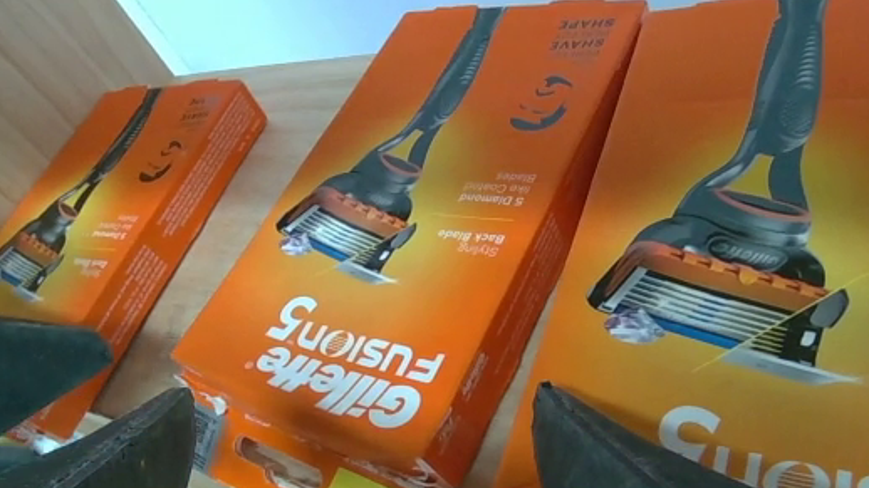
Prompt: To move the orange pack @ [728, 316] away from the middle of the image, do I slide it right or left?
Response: right

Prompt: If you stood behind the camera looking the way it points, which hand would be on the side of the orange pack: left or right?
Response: right

